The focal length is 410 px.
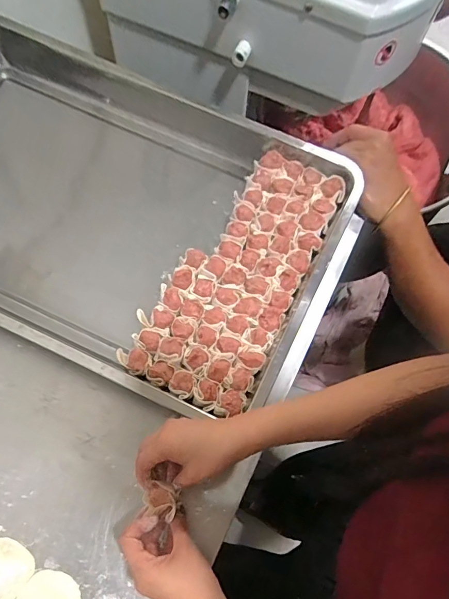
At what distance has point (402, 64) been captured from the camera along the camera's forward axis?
0.750 meters

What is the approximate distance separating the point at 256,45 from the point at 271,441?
641 millimetres

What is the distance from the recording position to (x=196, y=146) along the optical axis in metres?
0.646

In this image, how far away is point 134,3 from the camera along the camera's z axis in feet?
2.583

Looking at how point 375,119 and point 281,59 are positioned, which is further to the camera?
point 375,119

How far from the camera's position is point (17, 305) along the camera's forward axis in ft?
1.740

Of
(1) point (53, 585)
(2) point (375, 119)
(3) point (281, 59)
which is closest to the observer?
(1) point (53, 585)

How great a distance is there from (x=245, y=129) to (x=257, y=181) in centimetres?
7.4

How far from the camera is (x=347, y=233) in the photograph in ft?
1.974

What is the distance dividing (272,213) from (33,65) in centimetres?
41.5

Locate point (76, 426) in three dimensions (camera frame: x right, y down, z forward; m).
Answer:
(-0.179, 0.156, 0.463)

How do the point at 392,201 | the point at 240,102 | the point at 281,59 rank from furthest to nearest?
1. the point at 240,102
2. the point at 281,59
3. the point at 392,201

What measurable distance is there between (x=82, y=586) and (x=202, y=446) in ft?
0.711

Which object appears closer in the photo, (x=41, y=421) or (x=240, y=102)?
(x=41, y=421)

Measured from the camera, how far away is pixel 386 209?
0.605m

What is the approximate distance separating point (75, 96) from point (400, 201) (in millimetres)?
480

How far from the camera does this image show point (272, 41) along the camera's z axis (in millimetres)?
746

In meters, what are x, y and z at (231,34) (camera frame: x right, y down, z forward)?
(0.005, -0.384, 0.768)

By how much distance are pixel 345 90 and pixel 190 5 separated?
0.267 metres

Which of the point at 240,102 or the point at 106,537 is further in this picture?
the point at 240,102

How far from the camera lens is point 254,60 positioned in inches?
30.32

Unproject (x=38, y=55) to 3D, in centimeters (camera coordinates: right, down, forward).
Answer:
(-26.7, -32.3, 67.5)

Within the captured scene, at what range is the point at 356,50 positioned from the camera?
70.3 cm
